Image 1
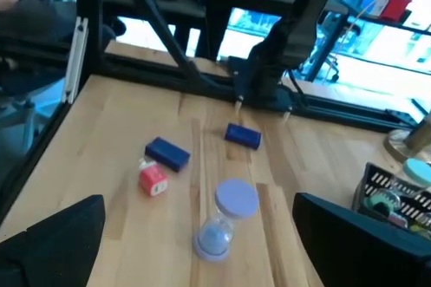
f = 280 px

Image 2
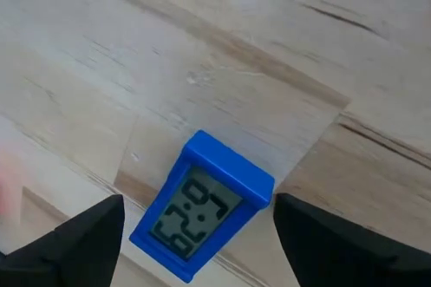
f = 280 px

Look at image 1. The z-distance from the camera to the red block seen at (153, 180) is 366mm.
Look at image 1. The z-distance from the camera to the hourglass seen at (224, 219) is 283mm.
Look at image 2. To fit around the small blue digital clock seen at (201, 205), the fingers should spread 33mm.
